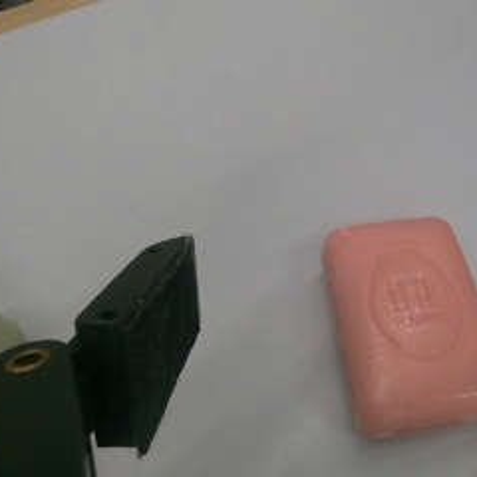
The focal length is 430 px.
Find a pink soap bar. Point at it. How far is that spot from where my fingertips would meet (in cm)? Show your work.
Where the fingertips would meet: at (333, 267), depth ≈ 11.4 cm
Pink soap bar: at (426, 362), depth ≈ 14.0 cm
Forward = object depth - fingertip depth = 14.0 - 11.4 = 2.6 cm
Right of the fingertips ≈ 3.3 cm
Down from the fingertips ≈ 3.3 cm
Distance = √(forward² + right² + down²) = √(2.6² + 3.3² + 3.3²) = 5.3 cm
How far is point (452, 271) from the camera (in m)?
0.158
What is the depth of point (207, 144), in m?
0.234
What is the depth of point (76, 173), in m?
0.223
